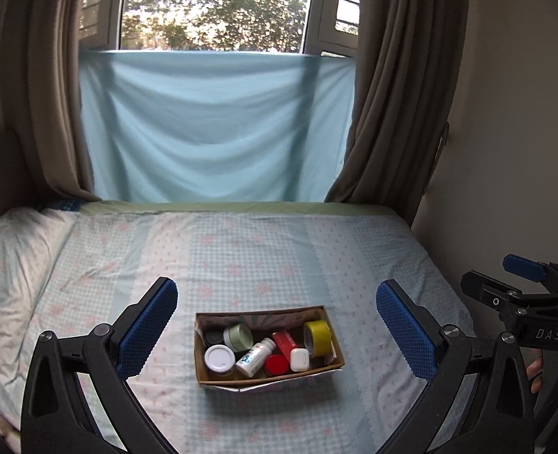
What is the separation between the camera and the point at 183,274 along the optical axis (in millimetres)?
689

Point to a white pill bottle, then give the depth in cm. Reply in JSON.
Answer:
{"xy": [257, 356], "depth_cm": 49.6}

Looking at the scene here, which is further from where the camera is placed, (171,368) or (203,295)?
(203,295)

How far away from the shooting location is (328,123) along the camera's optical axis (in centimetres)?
102.8

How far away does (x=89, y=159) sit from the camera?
89.1cm

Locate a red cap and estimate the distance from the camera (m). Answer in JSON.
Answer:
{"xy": [276, 365], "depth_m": 0.489}

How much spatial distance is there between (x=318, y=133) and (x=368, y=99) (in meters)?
0.32

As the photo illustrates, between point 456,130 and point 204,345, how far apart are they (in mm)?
1241

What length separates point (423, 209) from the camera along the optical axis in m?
1.07

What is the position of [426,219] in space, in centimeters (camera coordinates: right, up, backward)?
(75.9, 2.9, -105.3)

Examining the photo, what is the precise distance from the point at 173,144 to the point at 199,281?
66.5cm

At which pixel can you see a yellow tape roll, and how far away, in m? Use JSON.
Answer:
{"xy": [318, 335], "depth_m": 0.511}

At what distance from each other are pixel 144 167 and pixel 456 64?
155.7 centimetres

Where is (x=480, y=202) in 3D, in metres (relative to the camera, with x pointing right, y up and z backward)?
(0.827, 0.085, -0.706)

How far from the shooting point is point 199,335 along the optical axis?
0.48m

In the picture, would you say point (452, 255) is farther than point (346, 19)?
Yes

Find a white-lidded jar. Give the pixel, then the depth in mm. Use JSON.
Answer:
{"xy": [220, 359], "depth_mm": 468}

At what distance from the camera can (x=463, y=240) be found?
812 mm

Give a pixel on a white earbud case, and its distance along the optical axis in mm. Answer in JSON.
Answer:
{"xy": [299, 359], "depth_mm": 488}

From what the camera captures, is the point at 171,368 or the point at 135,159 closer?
the point at 171,368

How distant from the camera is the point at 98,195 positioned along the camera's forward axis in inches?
41.70

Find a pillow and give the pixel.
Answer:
[11,254]

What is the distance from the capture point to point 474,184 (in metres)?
0.73
